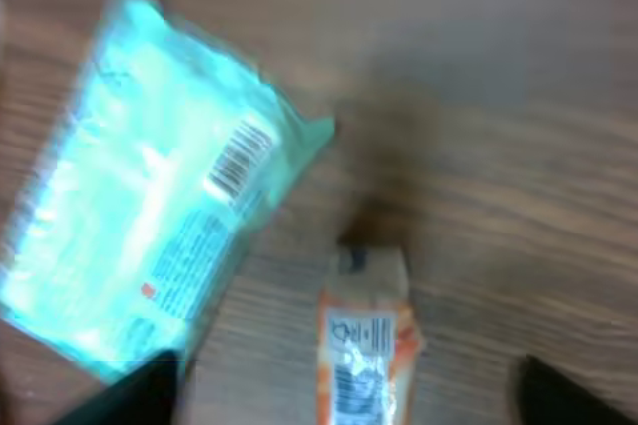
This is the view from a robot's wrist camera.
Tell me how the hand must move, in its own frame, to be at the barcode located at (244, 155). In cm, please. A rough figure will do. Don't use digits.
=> Left: four centimetres, up: three centimetres, forward: seven centimetres.
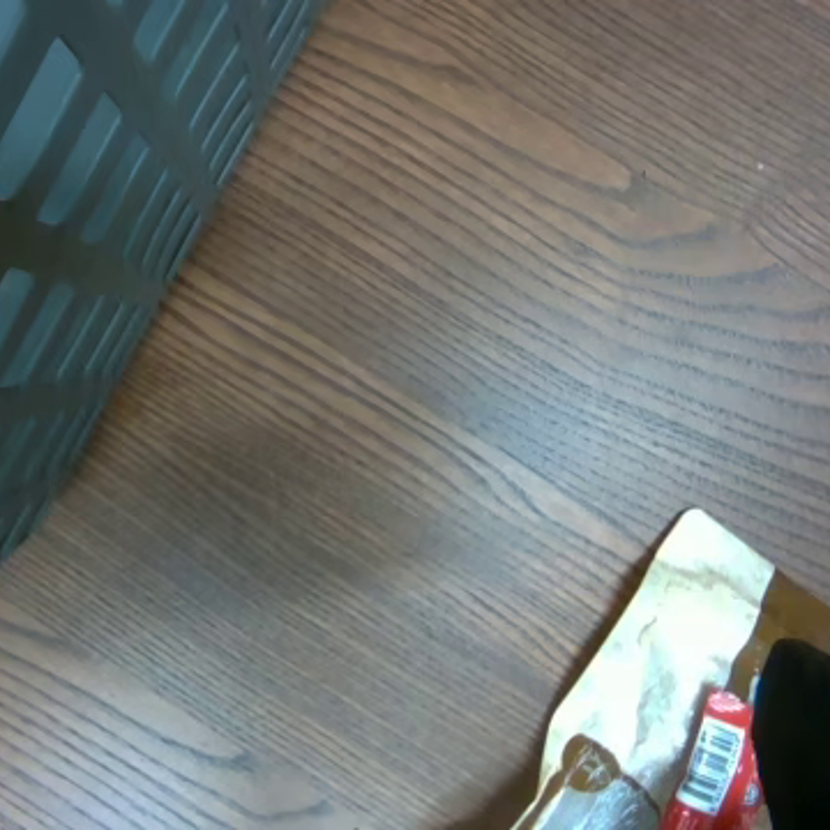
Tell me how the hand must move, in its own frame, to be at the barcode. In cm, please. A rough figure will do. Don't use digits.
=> Right: fourteen centimetres, down: sixteen centimetres, forward: thirteen centimetres.
